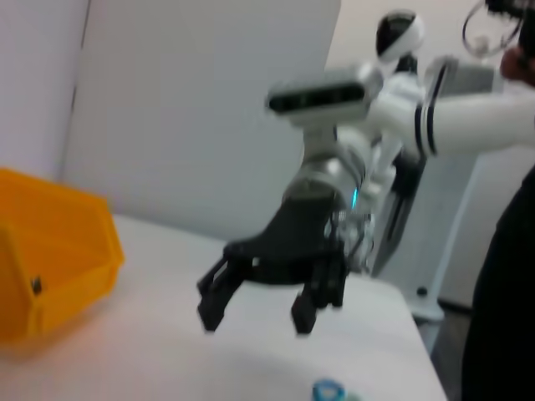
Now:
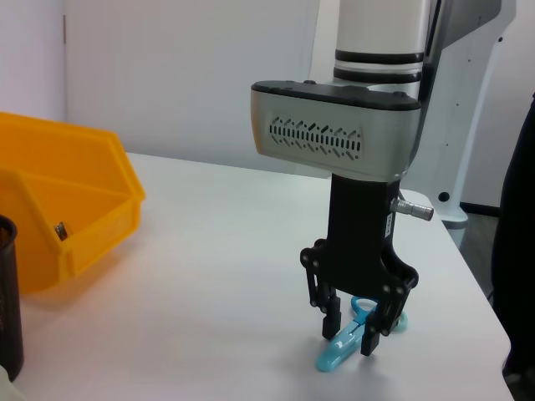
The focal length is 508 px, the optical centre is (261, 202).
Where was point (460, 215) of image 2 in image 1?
[437, 312]
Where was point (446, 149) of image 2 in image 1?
[427, 245]
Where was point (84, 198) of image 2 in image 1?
[64, 256]
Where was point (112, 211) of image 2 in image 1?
[89, 272]
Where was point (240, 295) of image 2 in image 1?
[201, 368]
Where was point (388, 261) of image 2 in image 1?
moved
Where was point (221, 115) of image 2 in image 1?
[209, 190]
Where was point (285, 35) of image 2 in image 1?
[278, 125]
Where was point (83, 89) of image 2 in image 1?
[82, 151]
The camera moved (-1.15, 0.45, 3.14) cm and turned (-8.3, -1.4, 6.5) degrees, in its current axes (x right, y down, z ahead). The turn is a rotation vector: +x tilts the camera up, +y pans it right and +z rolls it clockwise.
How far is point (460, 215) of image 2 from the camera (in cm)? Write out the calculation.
Match in image 1: (437, 312)
Lens distortion: small
With the camera's turn undone = (437, 312) rotated by (8.3, 1.4, -6.5) degrees = (455, 217)
Disparity in x = 455 - 460 = -5 px, too small to triangulate
Depth by eye ≈ 219.3 cm
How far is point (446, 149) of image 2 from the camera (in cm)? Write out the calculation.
Match in image 1: (427, 245)
Lens distortion: small
With the camera's turn undone = (427, 245) rotated by (8.3, 1.4, -6.5) degrees = (441, 152)
Disparity in x = 441 - 446 = -5 px, too small to triangulate
Depth by eye ≈ 207.9 cm
